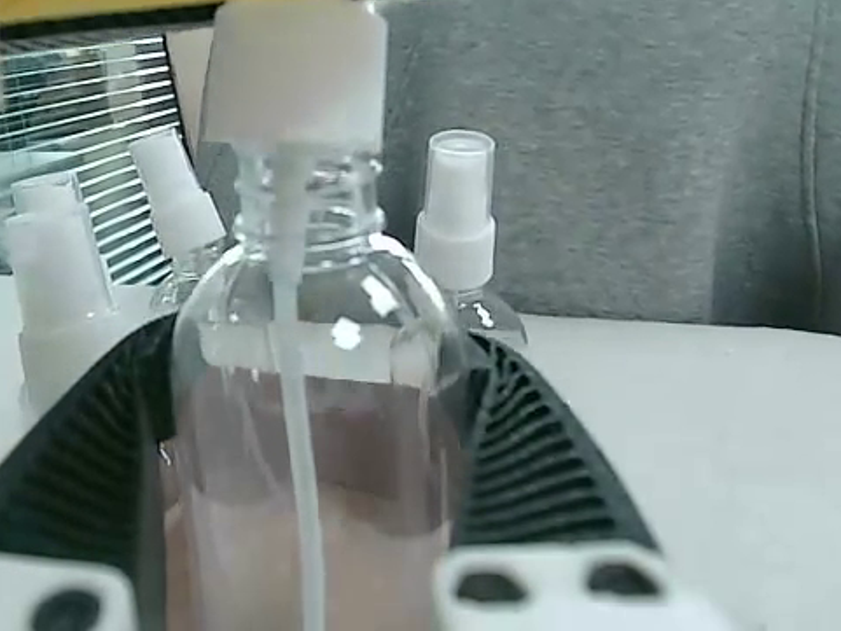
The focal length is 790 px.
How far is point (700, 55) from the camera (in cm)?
46.8
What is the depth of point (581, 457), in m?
0.09
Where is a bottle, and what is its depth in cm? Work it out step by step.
Location: (324, 359)
Edges: (180, 314), (448, 314)
Apparent span = 448 - 180 = 268 px
True span ≈ 4.1 cm
Distance = focal length × true span / apparent span = 790 × 4.1 / 268 = 12.1 cm
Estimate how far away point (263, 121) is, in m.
0.10
